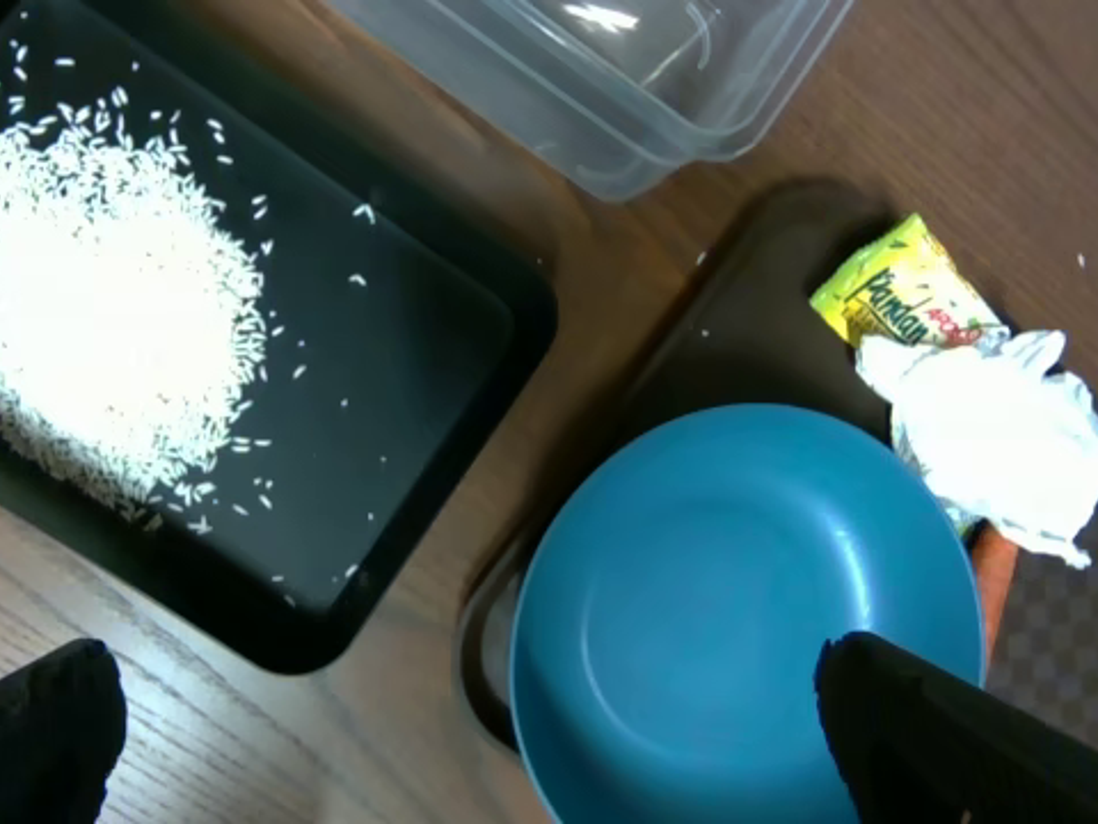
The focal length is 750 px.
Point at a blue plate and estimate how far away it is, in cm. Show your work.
Position in the image: (751, 539)
Endpoints: (520, 614), (980, 614)
Apparent span = 980 - 520 = 460 px
True span ≈ 19.2 cm
Depth = focal length × true span / apparent span = 750 × 19.2 / 460 = 31.3 cm
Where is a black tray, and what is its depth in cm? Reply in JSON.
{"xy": [422, 344], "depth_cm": 32.5}
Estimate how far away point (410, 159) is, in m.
0.330
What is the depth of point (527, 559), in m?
0.328
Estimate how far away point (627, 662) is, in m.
0.331
